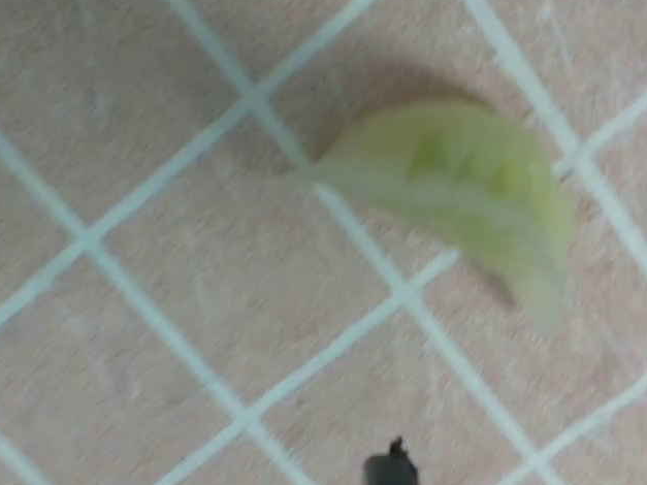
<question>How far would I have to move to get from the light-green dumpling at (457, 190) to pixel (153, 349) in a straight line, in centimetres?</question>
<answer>7 centimetres</answer>
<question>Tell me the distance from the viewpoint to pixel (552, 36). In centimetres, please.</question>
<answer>18 centimetres</answer>
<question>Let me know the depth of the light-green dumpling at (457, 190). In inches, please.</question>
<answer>7 inches</answer>
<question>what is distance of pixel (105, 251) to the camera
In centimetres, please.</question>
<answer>18 centimetres</answer>
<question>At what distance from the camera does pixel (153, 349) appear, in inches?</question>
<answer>7 inches</answer>
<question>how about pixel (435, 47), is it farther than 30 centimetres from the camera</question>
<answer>No</answer>
